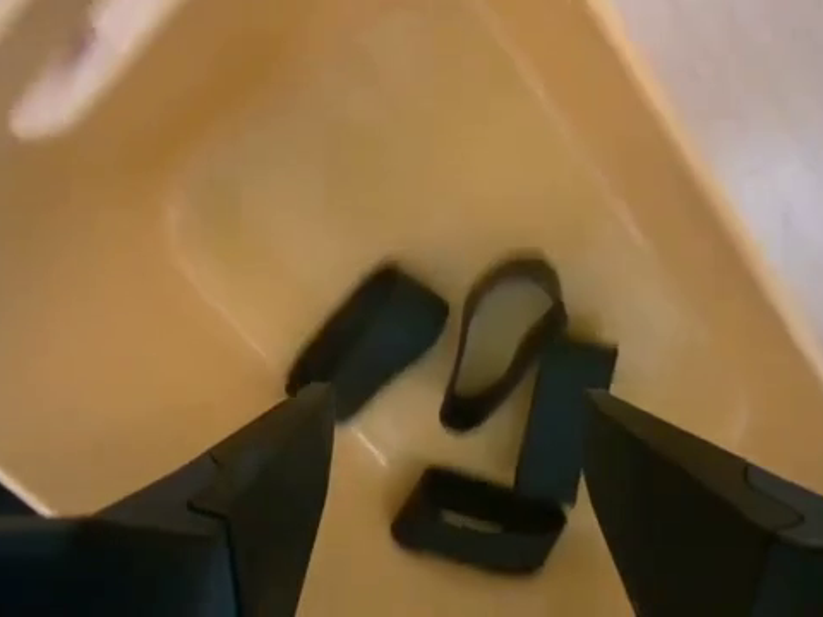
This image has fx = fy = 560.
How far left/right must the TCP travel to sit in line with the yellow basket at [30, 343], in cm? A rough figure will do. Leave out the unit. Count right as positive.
-10

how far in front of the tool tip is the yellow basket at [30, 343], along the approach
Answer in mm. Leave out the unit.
17

